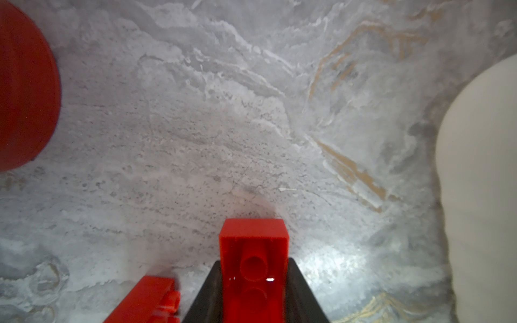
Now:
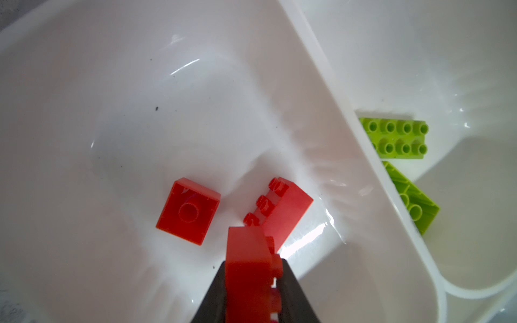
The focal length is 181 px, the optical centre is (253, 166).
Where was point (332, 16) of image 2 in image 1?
out of view
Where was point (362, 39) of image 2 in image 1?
out of view
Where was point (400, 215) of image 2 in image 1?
out of view
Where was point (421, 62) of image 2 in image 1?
out of view
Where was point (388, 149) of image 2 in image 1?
out of view
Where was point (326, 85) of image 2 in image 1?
out of view
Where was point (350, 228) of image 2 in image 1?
out of view
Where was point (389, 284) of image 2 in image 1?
out of view
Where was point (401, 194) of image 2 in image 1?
out of view
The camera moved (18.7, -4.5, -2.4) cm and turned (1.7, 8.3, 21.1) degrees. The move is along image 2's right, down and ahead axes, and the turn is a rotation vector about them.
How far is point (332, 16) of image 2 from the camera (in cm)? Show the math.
Same point in image 1: out of view, so can't triangulate
Depth by eye ~ 15.2 cm
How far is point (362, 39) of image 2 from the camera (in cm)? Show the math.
Same point in image 1: out of view, so can't triangulate
Depth by eye ~ 15.7 cm
